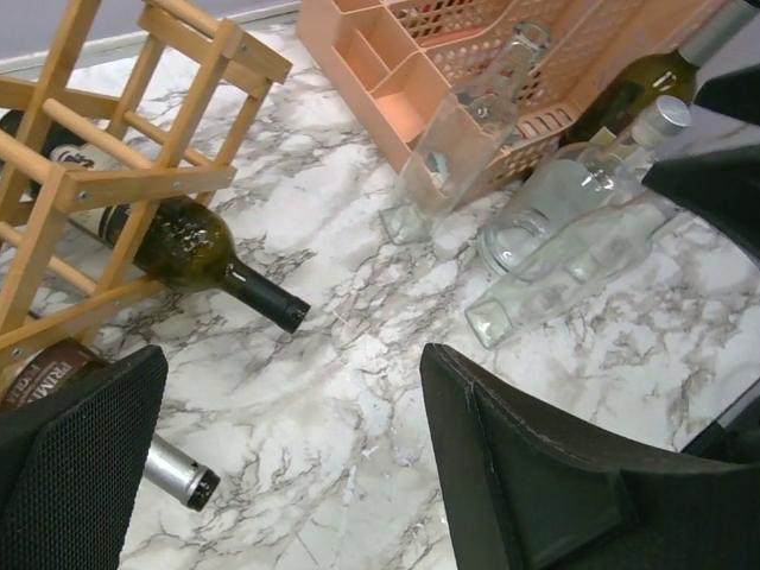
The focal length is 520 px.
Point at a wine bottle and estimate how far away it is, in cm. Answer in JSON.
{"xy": [659, 74], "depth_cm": 47.2}
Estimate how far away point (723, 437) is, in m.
0.562
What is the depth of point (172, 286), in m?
0.414
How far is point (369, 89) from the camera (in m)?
0.648
